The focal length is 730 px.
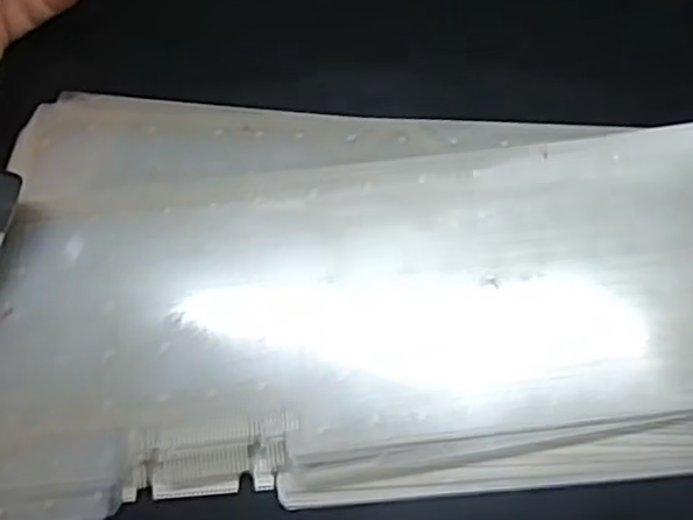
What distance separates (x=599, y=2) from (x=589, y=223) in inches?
6.17

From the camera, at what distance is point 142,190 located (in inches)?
12.51

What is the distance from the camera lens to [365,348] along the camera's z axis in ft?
0.95

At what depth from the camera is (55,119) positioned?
1.128 ft

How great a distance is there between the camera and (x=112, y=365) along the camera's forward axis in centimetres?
30.0

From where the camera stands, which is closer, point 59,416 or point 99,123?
point 59,416

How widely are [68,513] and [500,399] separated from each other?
166mm

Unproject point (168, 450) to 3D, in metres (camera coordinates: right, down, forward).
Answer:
(-0.065, 0.069, 0.295)

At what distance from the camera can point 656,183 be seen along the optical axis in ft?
0.98

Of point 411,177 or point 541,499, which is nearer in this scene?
point 541,499

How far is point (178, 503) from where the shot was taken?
30.1 centimetres

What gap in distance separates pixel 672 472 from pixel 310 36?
0.907 feet

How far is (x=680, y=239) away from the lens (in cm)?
29.7

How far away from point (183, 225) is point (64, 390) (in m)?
0.08

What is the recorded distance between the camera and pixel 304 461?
285mm

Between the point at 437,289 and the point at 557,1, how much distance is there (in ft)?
0.65

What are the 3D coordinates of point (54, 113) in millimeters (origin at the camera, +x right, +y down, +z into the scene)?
(-134, -70, 346)

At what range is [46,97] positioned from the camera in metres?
0.35

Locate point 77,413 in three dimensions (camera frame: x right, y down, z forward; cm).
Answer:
(-10.1, 5.6, 30.0)

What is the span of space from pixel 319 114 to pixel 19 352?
157 mm
